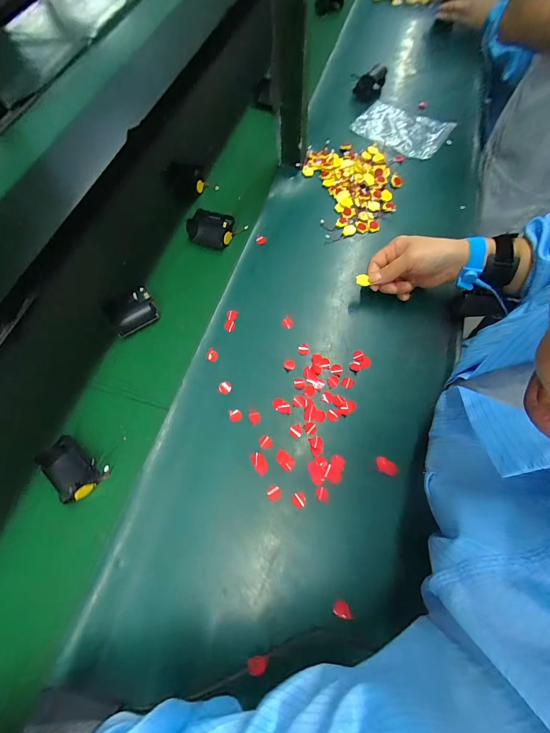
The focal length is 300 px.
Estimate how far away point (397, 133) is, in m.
0.60
